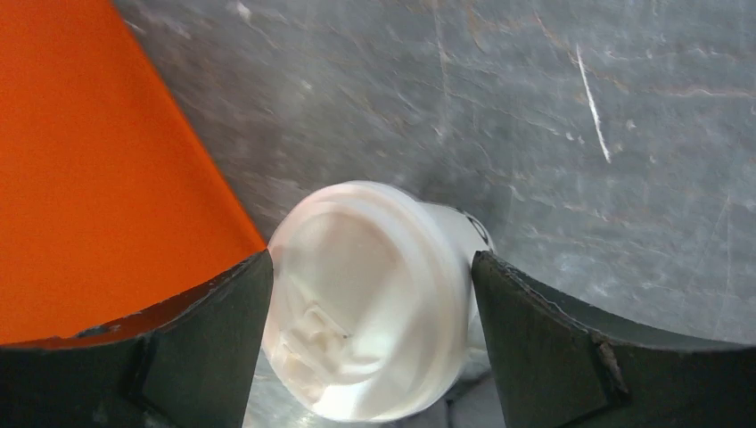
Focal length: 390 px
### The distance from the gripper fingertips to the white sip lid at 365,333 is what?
~2.8 centimeters.

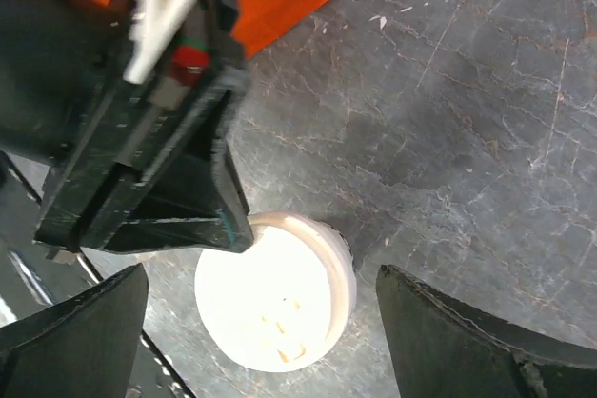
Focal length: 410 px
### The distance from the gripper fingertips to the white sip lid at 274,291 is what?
~6.8 centimeters.

